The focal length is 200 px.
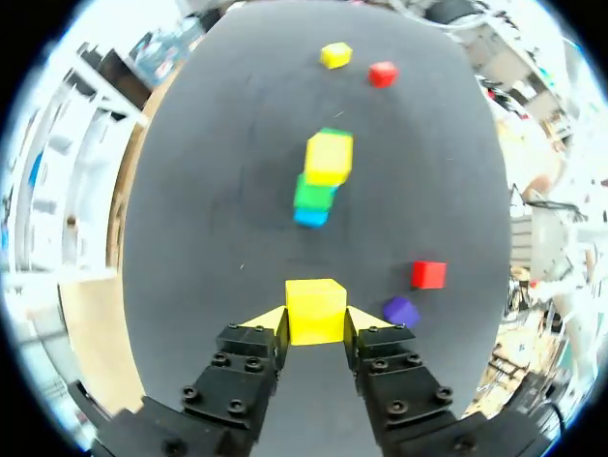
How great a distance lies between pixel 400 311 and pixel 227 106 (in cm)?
36.0

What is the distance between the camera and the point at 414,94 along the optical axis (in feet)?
0.818

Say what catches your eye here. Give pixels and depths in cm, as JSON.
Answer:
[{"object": "small held yellow cube", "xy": [315, 309], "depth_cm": 10.2}]

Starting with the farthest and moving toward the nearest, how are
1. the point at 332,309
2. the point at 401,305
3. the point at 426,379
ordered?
the point at 401,305, the point at 332,309, the point at 426,379

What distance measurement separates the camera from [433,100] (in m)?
0.249

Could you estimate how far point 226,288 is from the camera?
231mm

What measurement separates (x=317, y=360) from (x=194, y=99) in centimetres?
43.9

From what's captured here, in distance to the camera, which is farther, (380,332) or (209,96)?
(209,96)

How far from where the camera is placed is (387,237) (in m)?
0.231

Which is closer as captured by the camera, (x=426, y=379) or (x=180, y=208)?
(x=426, y=379)

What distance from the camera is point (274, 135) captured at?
24.7 cm

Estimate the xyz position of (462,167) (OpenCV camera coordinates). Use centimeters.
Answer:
(24.6, -9.7, 23.7)

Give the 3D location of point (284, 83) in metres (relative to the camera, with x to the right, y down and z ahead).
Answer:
(-0.033, -0.222, 0.255)

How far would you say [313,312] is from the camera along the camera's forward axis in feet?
0.334

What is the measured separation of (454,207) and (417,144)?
10.6 cm

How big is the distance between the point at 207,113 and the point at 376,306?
364 millimetres

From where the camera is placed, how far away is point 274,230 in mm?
236

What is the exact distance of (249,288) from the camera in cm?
23.1
